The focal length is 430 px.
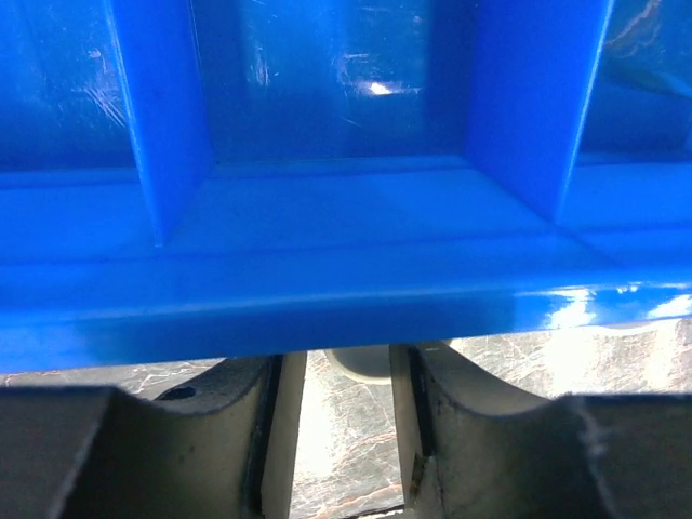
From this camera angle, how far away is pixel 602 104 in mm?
140

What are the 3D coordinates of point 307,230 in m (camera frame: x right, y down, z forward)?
(-0.009, -0.006, 0.085)

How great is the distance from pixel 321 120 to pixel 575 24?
2.81 inches

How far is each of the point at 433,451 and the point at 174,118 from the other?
3.35 inches

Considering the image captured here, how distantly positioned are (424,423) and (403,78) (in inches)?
3.83

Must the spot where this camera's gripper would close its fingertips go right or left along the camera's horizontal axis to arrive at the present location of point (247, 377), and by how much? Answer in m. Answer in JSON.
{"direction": "left", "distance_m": 0.019}

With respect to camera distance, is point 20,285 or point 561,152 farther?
point 561,152

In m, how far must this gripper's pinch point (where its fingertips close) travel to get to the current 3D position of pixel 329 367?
0.04

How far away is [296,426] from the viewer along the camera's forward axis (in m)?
0.13

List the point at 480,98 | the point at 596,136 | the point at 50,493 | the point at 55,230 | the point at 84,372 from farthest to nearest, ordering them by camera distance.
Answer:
the point at 84,372 → the point at 596,136 → the point at 480,98 → the point at 55,230 → the point at 50,493

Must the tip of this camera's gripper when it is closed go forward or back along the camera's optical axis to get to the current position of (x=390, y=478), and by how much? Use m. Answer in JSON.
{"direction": "forward", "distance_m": 0.076}

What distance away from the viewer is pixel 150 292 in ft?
0.21

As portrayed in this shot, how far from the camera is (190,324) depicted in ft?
0.21

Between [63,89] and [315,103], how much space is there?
7.1 cm

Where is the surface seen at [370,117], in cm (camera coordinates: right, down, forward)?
(0.6, -4.4, 13.1)

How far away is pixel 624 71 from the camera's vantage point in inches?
5.34

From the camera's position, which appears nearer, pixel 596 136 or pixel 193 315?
pixel 193 315

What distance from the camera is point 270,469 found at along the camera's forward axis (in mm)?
87

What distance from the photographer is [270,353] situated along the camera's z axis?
0.220ft

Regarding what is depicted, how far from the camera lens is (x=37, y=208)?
0.315 feet

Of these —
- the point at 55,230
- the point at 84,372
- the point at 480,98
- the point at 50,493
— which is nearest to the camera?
the point at 50,493

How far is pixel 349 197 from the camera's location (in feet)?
0.34

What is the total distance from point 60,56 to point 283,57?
0.06 metres

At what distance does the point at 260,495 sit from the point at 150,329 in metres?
0.04

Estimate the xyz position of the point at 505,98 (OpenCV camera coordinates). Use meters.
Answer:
(0.039, -0.042, 0.108)

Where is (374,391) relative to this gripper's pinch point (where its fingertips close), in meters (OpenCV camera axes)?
(0.012, 0.041, 0.045)
